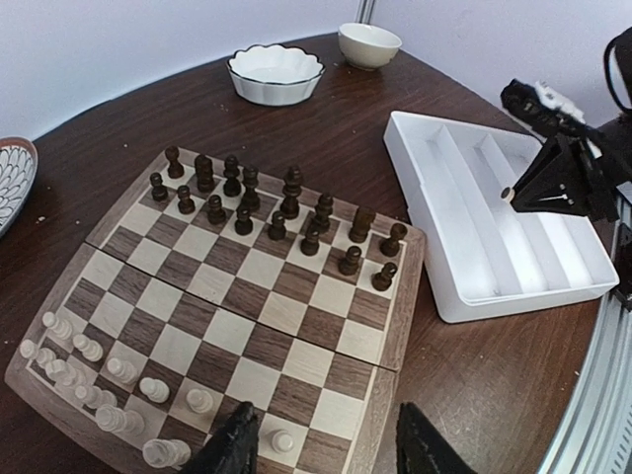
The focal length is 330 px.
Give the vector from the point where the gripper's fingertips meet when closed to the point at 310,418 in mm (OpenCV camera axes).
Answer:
(-11, 62, 110)

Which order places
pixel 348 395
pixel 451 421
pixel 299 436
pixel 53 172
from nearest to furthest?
pixel 299 436, pixel 348 395, pixel 451 421, pixel 53 172

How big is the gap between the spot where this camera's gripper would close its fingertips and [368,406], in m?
0.14

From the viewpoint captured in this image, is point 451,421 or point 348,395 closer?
point 348,395

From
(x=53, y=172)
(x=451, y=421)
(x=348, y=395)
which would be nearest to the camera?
(x=348, y=395)

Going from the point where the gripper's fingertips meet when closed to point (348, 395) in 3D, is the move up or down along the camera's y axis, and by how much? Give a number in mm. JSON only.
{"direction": "down", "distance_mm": 50}

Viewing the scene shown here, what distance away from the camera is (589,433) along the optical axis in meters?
0.23

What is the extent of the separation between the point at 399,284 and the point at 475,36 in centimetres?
62.0

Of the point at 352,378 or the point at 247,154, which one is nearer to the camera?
the point at 352,378

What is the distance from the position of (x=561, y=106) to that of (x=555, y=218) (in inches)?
9.53

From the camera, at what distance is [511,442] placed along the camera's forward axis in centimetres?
22.7

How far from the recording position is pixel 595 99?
0.45m

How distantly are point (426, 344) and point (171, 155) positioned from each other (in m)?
0.29

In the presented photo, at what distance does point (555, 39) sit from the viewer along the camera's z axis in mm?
444

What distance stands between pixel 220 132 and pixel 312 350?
0.960 feet

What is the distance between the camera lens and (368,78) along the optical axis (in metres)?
0.53

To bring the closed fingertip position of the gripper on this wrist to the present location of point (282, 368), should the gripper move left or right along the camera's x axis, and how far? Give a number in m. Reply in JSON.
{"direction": "left", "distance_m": 0.030}

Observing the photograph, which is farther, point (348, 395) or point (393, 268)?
point (393, 268)

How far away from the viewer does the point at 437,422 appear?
23.4cm

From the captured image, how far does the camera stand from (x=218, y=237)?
0.27m

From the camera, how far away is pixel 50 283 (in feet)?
0.79

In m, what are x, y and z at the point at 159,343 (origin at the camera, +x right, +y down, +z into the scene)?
(-0.119, 0.069, 0.213)

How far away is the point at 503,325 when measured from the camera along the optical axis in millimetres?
294

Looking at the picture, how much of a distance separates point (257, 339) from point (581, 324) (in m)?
0.36

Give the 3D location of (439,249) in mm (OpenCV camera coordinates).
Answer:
(104, 2, 289)

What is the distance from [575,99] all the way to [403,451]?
2.326 feet

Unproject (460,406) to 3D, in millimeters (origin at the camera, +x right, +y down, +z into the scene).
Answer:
(115, 135, 244)
